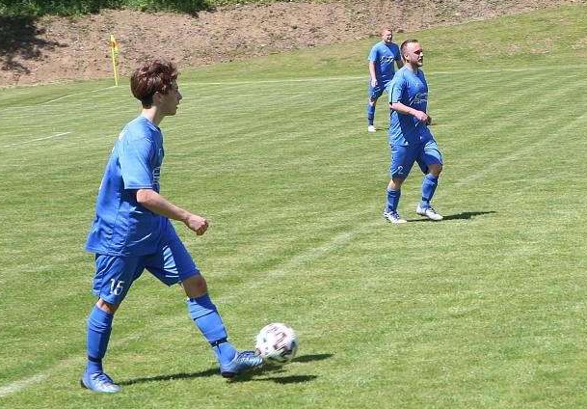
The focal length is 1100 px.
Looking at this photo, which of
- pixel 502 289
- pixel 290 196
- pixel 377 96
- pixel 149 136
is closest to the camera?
pixel 149 136

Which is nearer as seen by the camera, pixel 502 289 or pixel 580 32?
pixel 502 289

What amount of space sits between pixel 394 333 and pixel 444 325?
0.43 meters

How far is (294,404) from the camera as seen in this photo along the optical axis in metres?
7.00

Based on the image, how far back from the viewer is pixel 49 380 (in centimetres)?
793

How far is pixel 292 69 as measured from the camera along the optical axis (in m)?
51.2

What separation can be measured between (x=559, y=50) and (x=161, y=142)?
44.6 meters

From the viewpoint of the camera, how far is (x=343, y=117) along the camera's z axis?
91.5 ft

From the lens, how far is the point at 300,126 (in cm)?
2599

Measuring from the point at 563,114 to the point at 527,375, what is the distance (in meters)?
18.8

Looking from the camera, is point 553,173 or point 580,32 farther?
point 580,32

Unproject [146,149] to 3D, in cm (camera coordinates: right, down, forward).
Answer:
(-97, -37, 733)

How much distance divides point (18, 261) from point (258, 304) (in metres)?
3.89

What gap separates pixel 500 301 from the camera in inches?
366

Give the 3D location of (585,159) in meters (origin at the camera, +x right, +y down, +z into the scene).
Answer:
(4.86, -0.75, 18.24)

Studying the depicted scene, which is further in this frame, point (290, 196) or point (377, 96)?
point (377, 96)

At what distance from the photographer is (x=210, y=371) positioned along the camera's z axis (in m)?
7.95

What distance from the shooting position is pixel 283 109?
30455 millimetres

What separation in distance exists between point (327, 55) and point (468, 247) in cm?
4290

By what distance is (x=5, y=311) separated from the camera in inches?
401

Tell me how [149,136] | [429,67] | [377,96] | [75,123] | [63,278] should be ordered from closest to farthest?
[149,136]
[63,278]
[377,96]
[75,123]
[429,67]

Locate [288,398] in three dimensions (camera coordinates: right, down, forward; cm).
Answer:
(-3, 126, 715)

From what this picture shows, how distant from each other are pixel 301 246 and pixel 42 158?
38.1 feet
